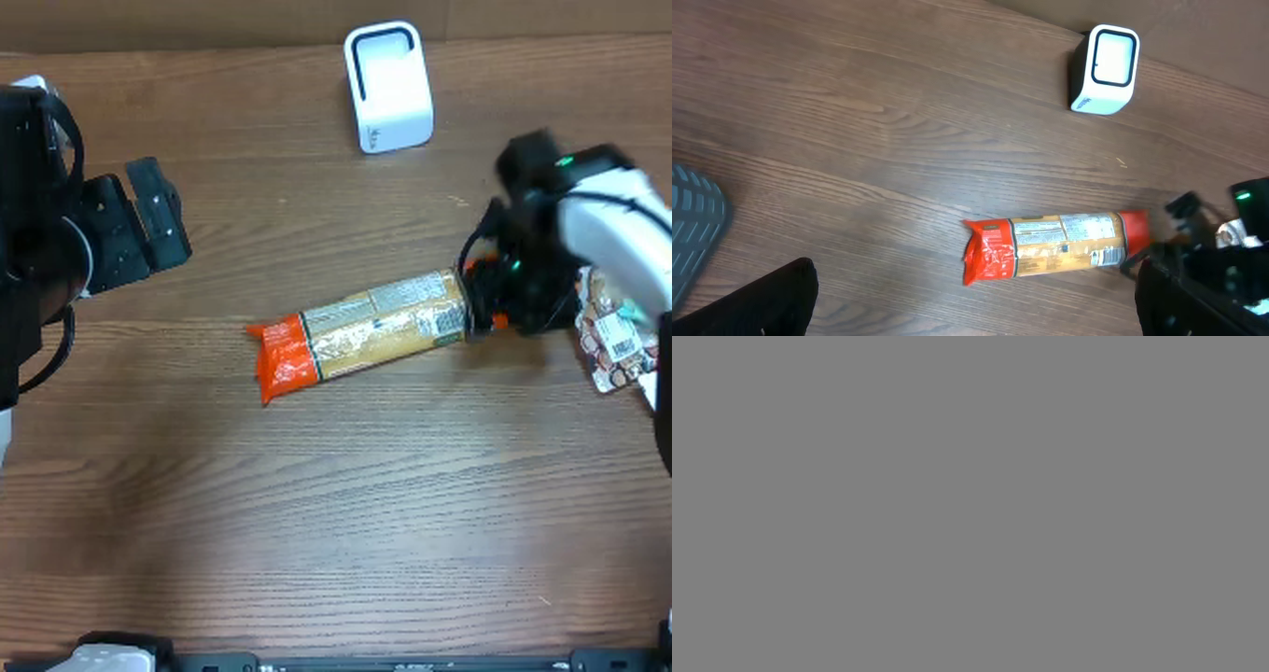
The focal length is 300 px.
Right now, the grey basket located at x=695, y=219 is 37.2 centimeters from the gripper tips.
